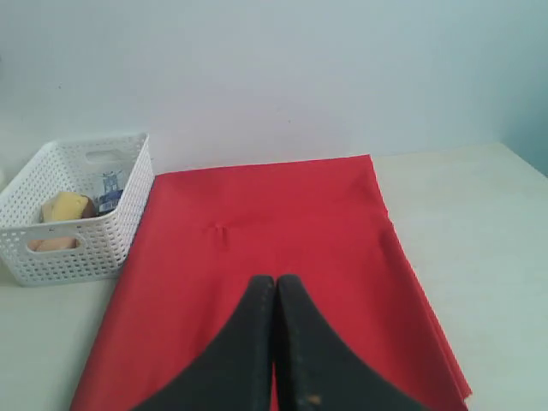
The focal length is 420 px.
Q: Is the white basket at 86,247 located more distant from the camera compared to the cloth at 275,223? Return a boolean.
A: False
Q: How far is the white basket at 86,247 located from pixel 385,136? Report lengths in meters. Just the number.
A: 0.438
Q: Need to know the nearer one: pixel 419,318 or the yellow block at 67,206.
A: pixel 419,318
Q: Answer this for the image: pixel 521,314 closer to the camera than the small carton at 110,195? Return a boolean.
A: True
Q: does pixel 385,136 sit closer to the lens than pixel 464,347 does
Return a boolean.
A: False
